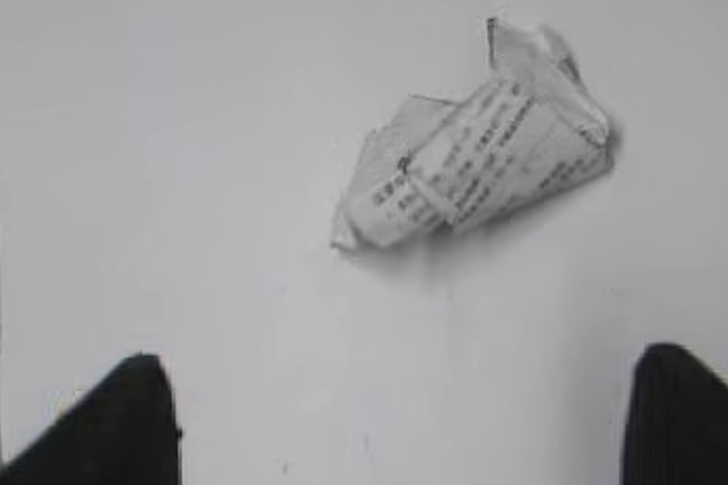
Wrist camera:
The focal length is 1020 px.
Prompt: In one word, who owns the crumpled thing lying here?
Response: Unknown

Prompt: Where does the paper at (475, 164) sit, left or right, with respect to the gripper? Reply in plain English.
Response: The side of the gripper that the paper at (475, 164) is on is the right.

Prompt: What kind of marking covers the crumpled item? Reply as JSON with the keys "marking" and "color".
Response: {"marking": "rows of blurry printed text", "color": "dark gray"}

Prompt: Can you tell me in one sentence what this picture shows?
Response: A crumpled, folded piece of printed paper lies on a plain pale surface, with two dark gripper fingertips poking in at the bottom corners.

